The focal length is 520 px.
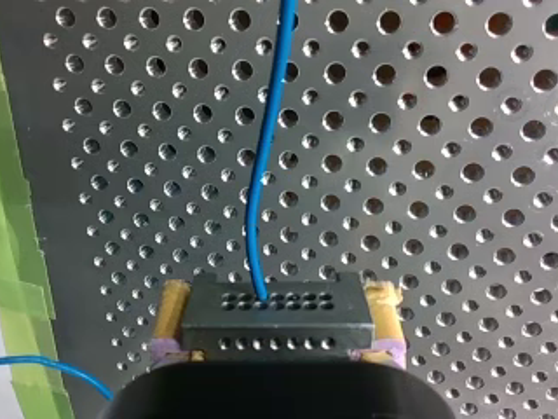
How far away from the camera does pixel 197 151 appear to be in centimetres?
25.2

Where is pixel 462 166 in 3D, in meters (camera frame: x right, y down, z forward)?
(0.079, -0.018, 0.228)

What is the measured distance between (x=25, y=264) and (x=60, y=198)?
5.9 centimetres

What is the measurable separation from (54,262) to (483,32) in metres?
0.25

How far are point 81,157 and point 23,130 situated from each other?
0.03m

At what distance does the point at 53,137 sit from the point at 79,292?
9.9 cm

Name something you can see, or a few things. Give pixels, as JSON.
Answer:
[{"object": "dark grey connector block", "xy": [276, 329]}, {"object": "blue cable", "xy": [260, 164]}]

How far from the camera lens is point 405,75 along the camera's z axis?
21.6cm

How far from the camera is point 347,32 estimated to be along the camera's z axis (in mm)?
212

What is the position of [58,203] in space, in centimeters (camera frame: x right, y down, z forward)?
(-12.0, -0.3, 28.5)

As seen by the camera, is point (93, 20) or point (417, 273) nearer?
point (93, 20)

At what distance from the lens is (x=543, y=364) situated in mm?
267

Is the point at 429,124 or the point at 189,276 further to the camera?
the point at 189,276

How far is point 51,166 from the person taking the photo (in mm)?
274

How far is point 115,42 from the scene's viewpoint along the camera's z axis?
23.5 centimetres

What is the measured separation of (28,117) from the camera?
0.26 m

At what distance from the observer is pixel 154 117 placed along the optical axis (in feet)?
0.81

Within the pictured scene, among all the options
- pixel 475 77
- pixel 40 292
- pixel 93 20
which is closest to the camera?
pixel 475 77
